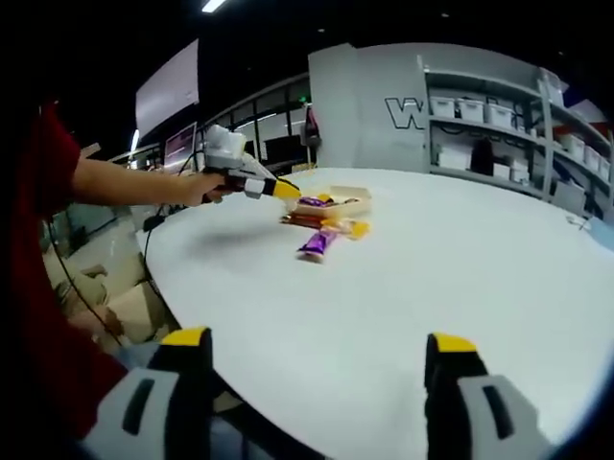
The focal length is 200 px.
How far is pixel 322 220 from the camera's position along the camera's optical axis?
36.3 centimetres

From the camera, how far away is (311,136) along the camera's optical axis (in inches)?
98.79

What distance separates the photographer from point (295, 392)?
0.112 metres

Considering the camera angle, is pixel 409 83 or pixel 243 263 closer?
pixel 243 263

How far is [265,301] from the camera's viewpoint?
0.206m

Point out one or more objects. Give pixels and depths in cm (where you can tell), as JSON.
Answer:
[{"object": "purple packet", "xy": [316, 240], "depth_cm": 29.3}, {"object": "yellow snack", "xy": [355, 227], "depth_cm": 32.6}, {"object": "tray", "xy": [348, 194]}, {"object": "red bar", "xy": [301, 221], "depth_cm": 39.1}]

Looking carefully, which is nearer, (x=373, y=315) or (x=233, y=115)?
(x=373, y=315)

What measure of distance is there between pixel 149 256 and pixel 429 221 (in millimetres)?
599

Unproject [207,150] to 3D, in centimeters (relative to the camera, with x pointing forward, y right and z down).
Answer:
(28.1, -18.1, -14.9)

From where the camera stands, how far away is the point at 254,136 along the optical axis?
12.422ft

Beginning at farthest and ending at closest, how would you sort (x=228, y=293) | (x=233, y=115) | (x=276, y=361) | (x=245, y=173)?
(x=233, y=115), (x=245, y=173), (x=228, y=293), (x=276, y=361)

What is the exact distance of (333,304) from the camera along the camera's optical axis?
0.195m

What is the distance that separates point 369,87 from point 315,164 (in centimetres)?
140.7

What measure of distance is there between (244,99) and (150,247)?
4.254 m

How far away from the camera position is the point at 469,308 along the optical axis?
0.510 feet

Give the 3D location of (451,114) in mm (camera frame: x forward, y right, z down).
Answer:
(1403, 1385, -1273)

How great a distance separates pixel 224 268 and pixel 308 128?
2701 mm

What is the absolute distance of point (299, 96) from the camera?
3.000 meters
